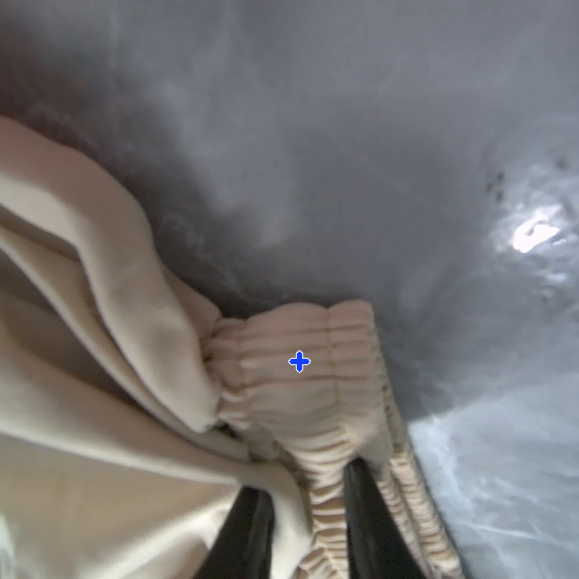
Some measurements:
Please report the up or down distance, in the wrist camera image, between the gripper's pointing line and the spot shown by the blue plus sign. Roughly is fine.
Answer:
up: 40 mm
